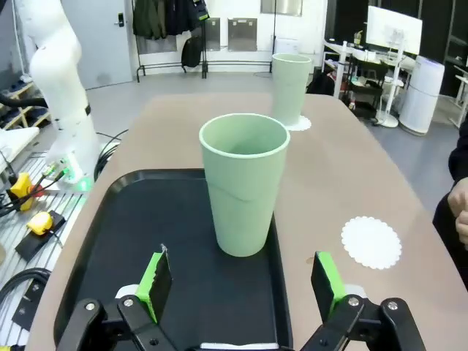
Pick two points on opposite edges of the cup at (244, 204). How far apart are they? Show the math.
True span ≈ 17.2 cm
Edge pixels: (244, 113), (244, 257)
Span in the image = 257 − 113 = 144 px
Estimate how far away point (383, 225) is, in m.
0.362
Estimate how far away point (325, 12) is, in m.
3.266
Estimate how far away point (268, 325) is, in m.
0.254
